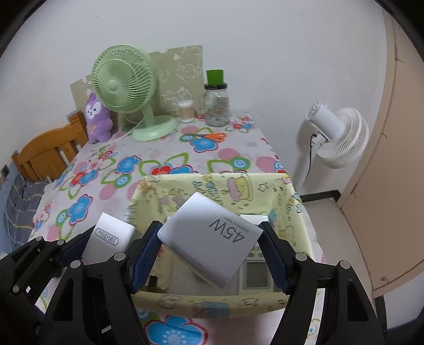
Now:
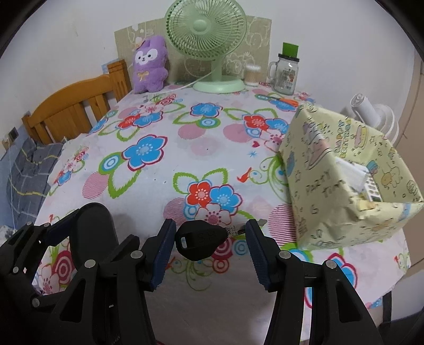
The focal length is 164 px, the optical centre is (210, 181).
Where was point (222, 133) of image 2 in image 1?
[126, 192]
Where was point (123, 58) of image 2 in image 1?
[79, 110]
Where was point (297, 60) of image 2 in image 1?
[224, 87]
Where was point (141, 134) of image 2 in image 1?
[80, 193]
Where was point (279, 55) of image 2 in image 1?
[205, 86]
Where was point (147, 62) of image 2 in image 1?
[93, 116]
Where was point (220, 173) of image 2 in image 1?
hidden
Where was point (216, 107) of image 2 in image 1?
[135, 161]
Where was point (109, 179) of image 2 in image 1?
[60, 230]
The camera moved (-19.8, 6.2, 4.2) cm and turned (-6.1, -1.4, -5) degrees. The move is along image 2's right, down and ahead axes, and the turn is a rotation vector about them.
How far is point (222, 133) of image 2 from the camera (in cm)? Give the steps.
In image 1: (126, 192)
Lens distortion: too large to triangulate
Estimated depth ≈ 28.9 cm
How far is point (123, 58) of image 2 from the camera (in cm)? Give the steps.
In image 1: (79, 110)
Lens distortion: too large to triangulate
Estimated depth ≈ 44.5 cm
